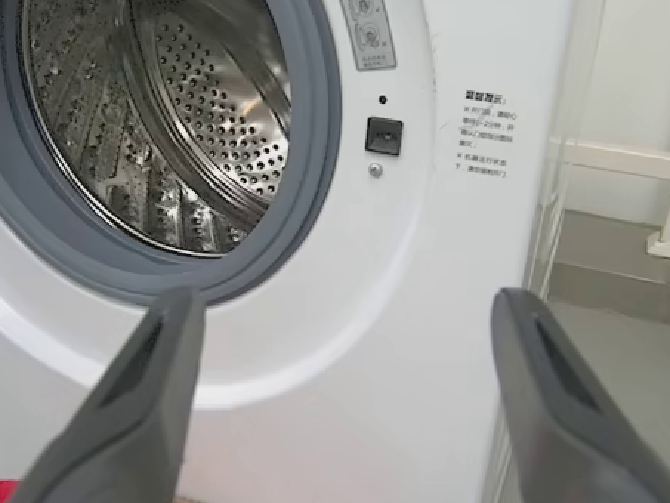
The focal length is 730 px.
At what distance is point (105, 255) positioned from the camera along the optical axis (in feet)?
1.959

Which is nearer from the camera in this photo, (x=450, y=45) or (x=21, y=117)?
(x=450, y=45)

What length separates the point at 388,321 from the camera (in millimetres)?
472

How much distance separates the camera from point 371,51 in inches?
16.92

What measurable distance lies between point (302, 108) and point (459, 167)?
0.108m

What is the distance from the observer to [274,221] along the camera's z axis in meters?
0.493

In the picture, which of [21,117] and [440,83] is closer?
[440,83]

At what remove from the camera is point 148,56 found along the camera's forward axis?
915 mm

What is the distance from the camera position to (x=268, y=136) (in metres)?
0.890

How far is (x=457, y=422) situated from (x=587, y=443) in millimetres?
418

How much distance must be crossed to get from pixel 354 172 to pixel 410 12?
105 mm

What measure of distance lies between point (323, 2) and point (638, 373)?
863 millimetres

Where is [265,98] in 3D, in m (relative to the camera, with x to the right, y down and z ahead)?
(-0.086, -0.184, 0.865)

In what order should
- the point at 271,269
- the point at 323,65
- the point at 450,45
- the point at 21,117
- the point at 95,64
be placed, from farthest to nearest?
the point at 95,64
the point at 21,117
the point at 271,269
the point at 323,65
the point at 450,45

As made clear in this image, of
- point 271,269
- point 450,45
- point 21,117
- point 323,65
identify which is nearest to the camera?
point 450,45

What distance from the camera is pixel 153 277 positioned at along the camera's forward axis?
55.8 cm

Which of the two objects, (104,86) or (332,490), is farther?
(104,86)

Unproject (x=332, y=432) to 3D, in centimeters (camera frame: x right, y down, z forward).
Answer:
(-0.4, 13.1, 52.4)

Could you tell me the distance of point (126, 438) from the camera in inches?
3.18

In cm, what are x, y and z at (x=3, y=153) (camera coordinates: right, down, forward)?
(-27.7, -8.2, 59.6)

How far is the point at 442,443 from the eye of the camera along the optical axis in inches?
19.40

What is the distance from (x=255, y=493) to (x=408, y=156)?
0.305 m

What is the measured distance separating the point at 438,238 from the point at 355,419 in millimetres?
154
